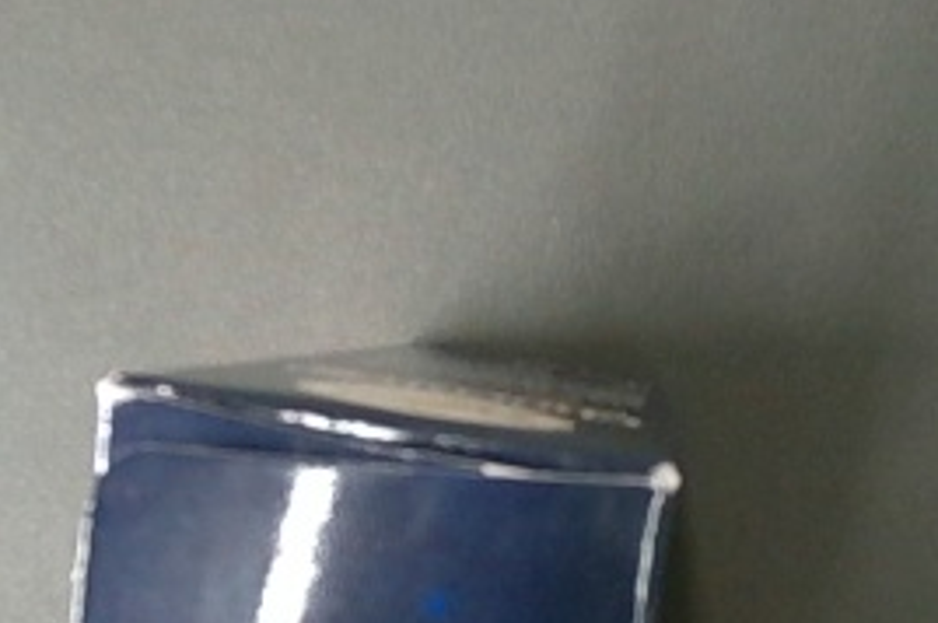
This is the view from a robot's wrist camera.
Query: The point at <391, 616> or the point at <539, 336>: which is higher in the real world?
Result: the point at <391, 616>
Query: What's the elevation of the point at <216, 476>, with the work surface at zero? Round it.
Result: around 13 centimetres
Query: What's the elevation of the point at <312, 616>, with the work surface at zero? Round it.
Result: around 13 centimetres
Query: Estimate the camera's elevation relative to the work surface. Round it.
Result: around 21 centimetres
